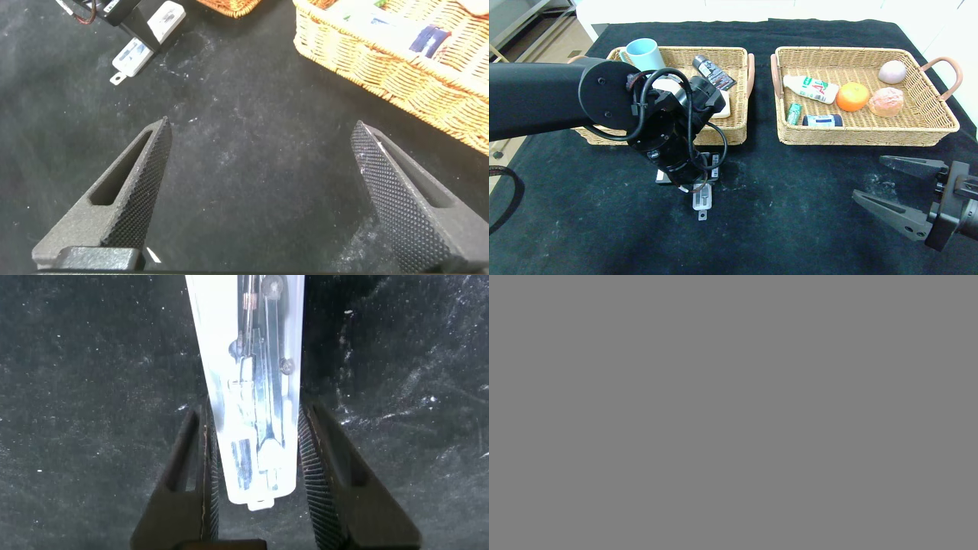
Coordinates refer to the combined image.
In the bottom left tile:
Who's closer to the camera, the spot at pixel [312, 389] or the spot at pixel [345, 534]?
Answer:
The spot at pixel [345, 534]
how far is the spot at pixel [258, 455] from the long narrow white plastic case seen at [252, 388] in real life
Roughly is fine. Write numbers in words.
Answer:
Three centimetres
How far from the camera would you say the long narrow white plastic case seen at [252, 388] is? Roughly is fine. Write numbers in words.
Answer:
Eleven centimetres
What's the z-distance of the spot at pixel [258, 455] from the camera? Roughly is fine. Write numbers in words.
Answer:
Thirteen centimetres
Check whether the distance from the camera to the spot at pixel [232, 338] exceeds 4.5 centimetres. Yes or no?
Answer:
Yes
